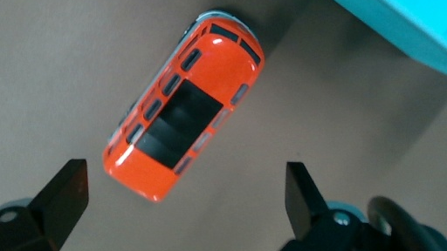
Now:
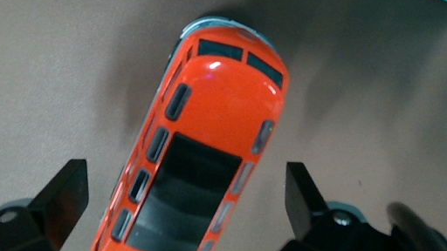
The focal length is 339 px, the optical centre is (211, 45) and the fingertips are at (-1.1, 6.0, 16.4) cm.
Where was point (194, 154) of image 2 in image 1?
[193, 95]
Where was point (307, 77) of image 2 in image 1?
[277, 68]
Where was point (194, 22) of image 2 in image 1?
[207, 11]
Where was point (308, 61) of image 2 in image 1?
[280, 57]
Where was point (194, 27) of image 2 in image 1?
[207, 15]
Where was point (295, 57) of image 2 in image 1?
[271, 53]
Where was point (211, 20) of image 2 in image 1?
[220, 13]
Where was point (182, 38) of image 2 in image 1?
[197, 21]
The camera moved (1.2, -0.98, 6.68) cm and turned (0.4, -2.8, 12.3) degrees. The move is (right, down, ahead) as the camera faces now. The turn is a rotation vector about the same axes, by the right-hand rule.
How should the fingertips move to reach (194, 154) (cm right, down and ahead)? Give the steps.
Match in image 1: (193, 95)
Lens distortion: small
With the camera's turn undone = (193, 95) rotated by (-0.4, 2.8, -12.3) degrees = (221, 98)
Parallax in y = 98 − 154 = -56 px
Pixels from centre = 98 − 45 = 53 px
Depth = (focal length × move down − pixels from centre × move ahead) / parallax = (339 × (-0.98) − 53 × 6.68) / (-56) = (-332.22 − 354.04) / (-56) = -686.26 / (-56) = 12.3 cm
Right of the camera = (x − centre x) × depth / focal length = (194 − 211) × 12.3 / 339 = -0.6 cm
Down from the camera = (y − centre y) × depth / focal length = (154 − 45) × 12.3 / 339 = 4.0 cm
From the fingertips = (right, down, depth) − fingertips = (-0.6, 4.0, 12.3) − (-1.1, 6.0, 16.4) = (0.5, -2.0, -4.1) cm
Is that point where the fingertips would close? no
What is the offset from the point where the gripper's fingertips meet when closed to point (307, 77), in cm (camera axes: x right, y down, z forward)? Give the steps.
Match in image 1: (277, 68)
Lens distortion: small
With the camera's turn undone = (277, 68) rotated by (-0.4, 2.8, -12.3) degrees = (298, 54)
Parallax in y = 54 − 77 = -23 px
Pixels from centre = 54 − 45 = 9 px
Depth = (focal length × move down − pixels from centre × move ahead) / parallax = (339 × (-0.98) − 9 × 6.68) / (-23) = (-332.22 − 60.12) / (-23) = -392.34 / (-23) = 17.1 cm
Right of the camera = (x − centre x) × depth / focal length = (307 − 211) × 17.1 / 339 = 4.8 cm
Down from the camera = (y − centre y) × depth / focal length = (77 − 45) × 17.1 / 339 = 1.6 cm
From the fingertips = (right, down, depth) − fingertips = (4.8, 1.6, 17.1) − (-1.1, 6.0, 16.4) = (5.9, -4.4, 0.7) cm
Is that point where the fingertips would close? no
